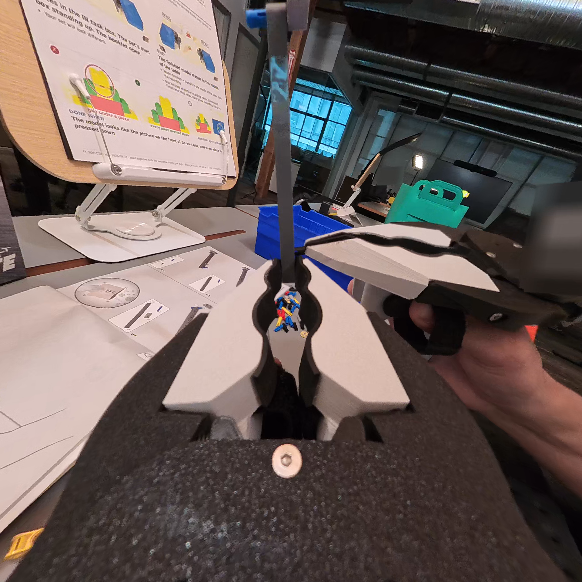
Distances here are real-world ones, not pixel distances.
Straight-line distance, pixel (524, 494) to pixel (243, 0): 6.172 metres.
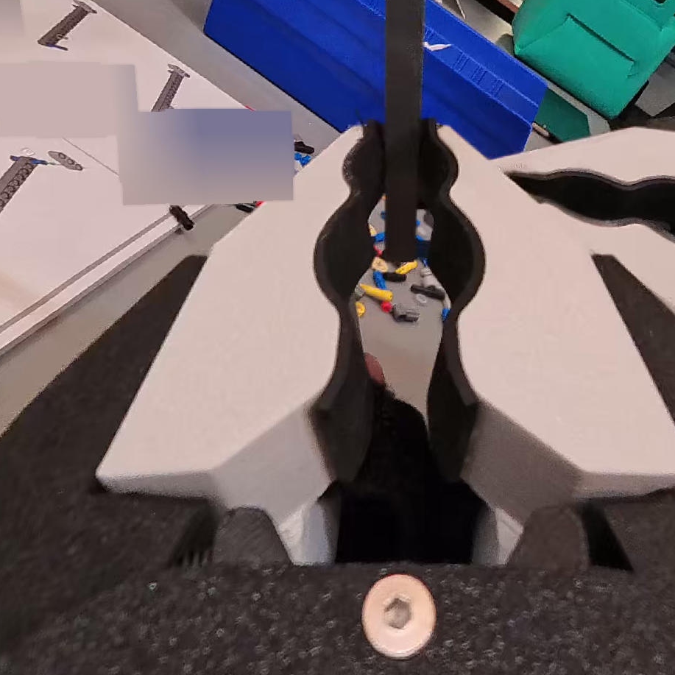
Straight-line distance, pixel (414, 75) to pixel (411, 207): 0.032 metres.
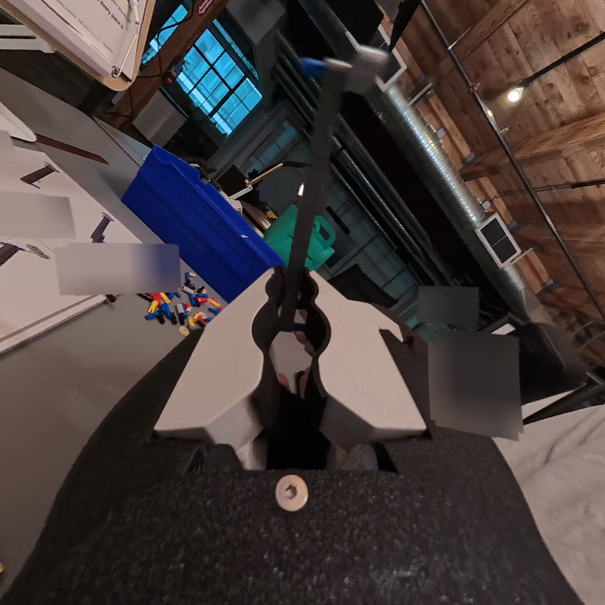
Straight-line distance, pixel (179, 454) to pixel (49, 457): 0.138 metres.
